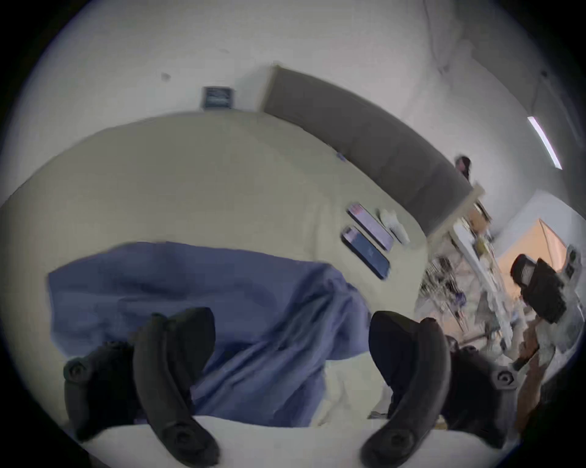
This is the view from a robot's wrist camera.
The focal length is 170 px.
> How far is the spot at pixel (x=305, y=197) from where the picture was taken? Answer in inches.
16.4in
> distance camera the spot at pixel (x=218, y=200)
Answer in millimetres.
307mm
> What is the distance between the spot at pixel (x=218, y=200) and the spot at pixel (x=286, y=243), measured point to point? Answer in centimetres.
15.3cm
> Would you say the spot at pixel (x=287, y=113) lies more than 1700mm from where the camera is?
nope
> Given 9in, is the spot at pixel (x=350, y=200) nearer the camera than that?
nope
